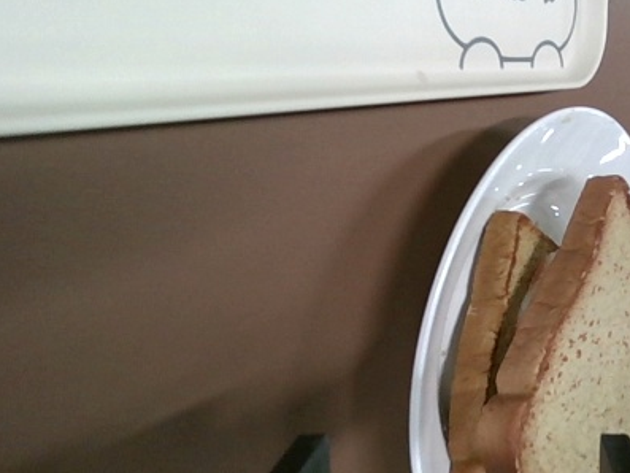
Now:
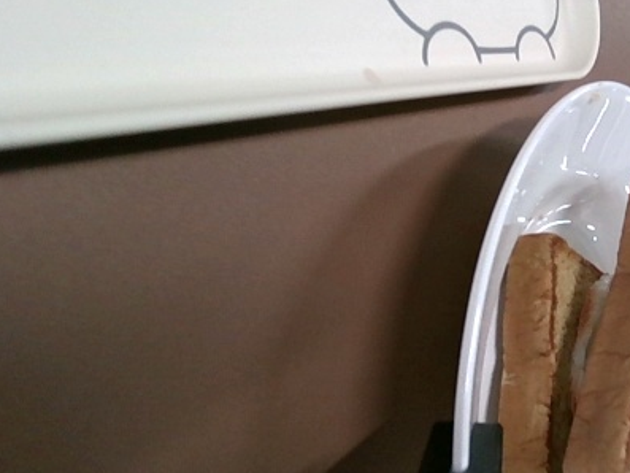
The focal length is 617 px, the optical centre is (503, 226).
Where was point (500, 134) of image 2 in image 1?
[506, 126]
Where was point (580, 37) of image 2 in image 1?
[586, 52]
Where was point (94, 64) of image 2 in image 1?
[259, 64]
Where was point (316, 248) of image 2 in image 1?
[365, 193]
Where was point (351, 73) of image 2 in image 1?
[407, 75]
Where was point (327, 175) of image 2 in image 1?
[380, 144]
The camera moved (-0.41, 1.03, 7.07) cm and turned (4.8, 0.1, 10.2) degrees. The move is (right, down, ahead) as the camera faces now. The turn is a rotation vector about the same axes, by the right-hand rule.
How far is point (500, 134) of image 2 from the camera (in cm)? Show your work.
Same point in image 1: (506, 126)
Lens distortion: small
Corrected for the turn = (506, 126) rotated by (-4.8, -0.1, -10.2) degrees = (492, 179)
Parallax in y = 179 - 134 = 45 px
Pixels from centre = 179 - 226 = -47 px
Depth = (focal length × move down - pixels from centre × move ahead) / parallax = (617 × 1.03 - (-47) × 7.07) / 45 = (635.51 - (-332.29)) / 45 = 967.8 / 45 = 21.5 cm
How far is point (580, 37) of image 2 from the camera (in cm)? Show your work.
Same point in image 1: (586, 52)
Lens distortion: small
Corrected for the turn = (586, 52) rotated by (-4.8, -0.1, -10.2) degrees = (556, 95)
Parallax in y = 95 - 37 = 58 px
Pixels from centre = 95 - 226 = -131 px
Depth = (focal length × move down - pixels from centre × move ahead) / parallax = (617 × 1.03 - (-131) × 7.07) / 58 = (635.51 - (-926.17)) / 58 = 1561.68 / 58 = 26.9 cm
